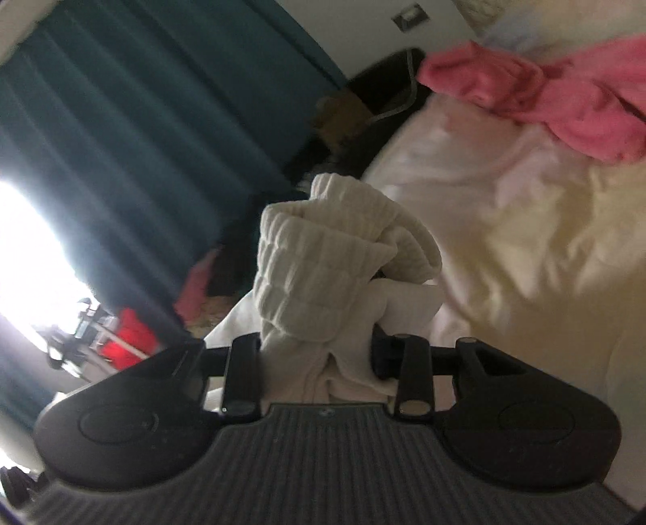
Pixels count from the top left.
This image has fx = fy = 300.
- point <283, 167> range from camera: 1.49 m
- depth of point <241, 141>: 1.39 m
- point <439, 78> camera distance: 0.44 m
